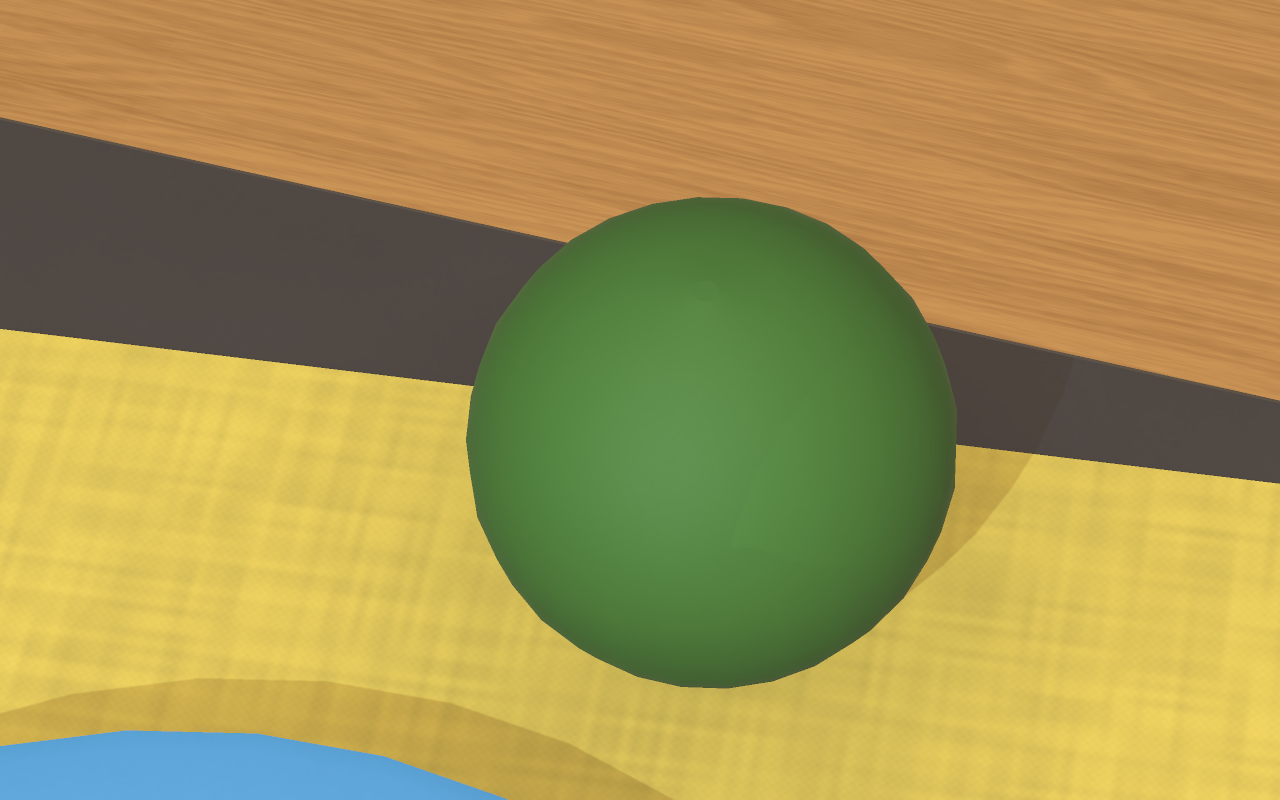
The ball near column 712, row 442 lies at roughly 0.551m from the camera.
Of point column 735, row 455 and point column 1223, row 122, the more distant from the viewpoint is point column 1223, row 122.
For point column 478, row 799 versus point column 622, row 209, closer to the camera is point column 478, row 799.
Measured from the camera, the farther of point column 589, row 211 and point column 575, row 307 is point column 589, row 211.
